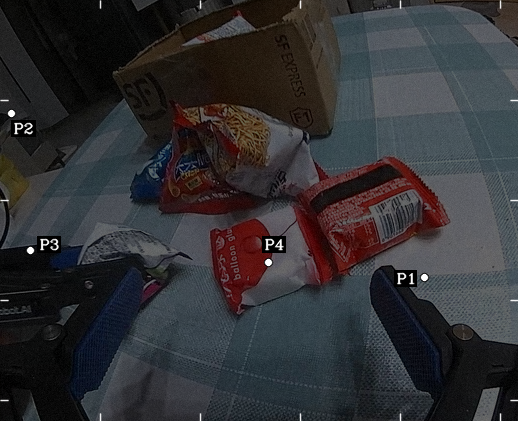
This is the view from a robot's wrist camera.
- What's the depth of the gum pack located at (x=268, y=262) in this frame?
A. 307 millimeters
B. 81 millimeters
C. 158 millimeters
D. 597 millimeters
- C.
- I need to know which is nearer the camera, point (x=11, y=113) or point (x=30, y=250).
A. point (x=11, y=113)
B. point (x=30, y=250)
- B.
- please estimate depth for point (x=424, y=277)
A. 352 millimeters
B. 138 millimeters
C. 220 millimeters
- B.
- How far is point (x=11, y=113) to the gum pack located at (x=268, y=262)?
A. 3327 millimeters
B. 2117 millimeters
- A.
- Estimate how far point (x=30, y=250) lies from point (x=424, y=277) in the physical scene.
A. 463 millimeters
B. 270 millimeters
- B.
